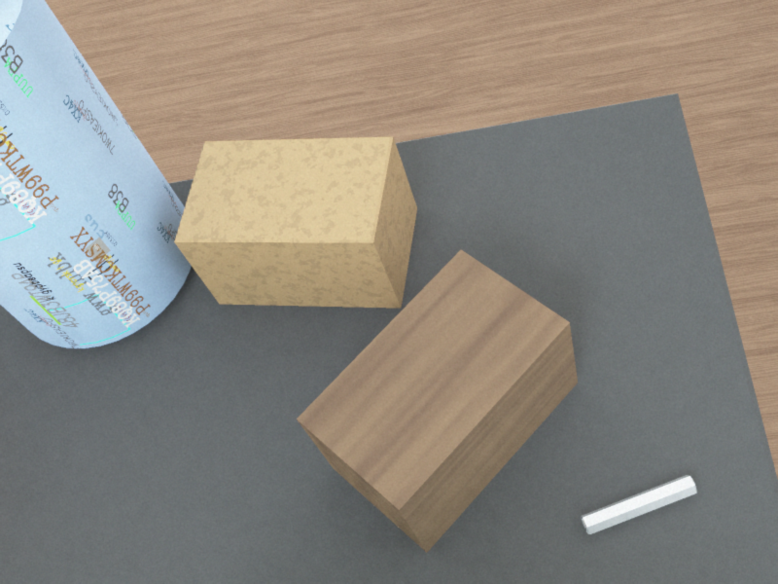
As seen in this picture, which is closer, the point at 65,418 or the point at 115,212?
the point at 115,212

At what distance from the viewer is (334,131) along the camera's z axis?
1610 millimetres

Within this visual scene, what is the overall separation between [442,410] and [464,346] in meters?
0.020

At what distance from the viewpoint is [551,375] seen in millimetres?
294

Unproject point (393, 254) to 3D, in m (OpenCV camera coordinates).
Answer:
(0.001, -0.013, 0.331)

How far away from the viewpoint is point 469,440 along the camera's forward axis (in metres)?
0.274

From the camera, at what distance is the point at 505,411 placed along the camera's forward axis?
0.924 feet

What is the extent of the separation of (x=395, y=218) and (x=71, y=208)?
104 millimetres

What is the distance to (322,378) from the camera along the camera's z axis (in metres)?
0.336

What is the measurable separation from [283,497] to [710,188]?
1.205 m

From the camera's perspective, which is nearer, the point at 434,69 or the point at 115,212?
the point at 115,212

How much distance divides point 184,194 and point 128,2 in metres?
1.645

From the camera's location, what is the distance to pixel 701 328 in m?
0.315

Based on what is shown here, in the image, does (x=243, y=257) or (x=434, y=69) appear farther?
(x=434, y=69)

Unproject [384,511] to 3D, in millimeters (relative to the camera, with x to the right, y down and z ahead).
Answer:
(-1, 66, 298)

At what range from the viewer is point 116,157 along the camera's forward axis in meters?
0.314

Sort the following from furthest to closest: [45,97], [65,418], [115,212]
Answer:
[65,418]
[115,212]
[45,97]

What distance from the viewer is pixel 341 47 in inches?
67.16

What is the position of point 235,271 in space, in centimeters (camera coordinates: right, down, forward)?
(-5.2, -0.7, 33.7)

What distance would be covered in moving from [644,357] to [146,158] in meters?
0.180

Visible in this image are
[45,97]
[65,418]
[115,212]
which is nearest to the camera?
[45,97]

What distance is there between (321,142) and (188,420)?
10.6 cm

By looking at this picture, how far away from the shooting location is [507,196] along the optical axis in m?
0.358
